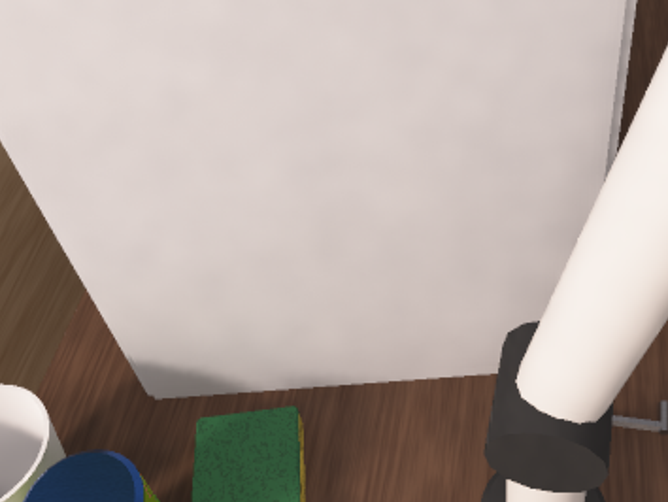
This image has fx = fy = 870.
Estimate the camera's range to point (2,425). Roughly is fine. Answer in a sentence. From the lens, point (2,425) is about 612 millimetres away.
How far off is the hex key located at (648,425) from whoever took this picture? Roughly is fine. Answer in a sentence. The camera's distance to the hex key located at (648,425) comes out to 599 millimetres.
Okay, the sponge located at (248,499) versus point (584,165): which one's closer to the camera? Answer in a sentence. For the sponge located at (248,499) versus point (584,165), closer to the camera is point (584,165).
how far between the sponge located at (248,499) and the hex key located at (648,425)
Roughly is fine. Answer in a sentence. The estimated distance from the hex key located at (648,425) to the sponge located at (248,499) is 278 millimetres.
Would you say point (185,338) is behind point (244,221), depth-wise, from the camera's view? (yes/no) yes
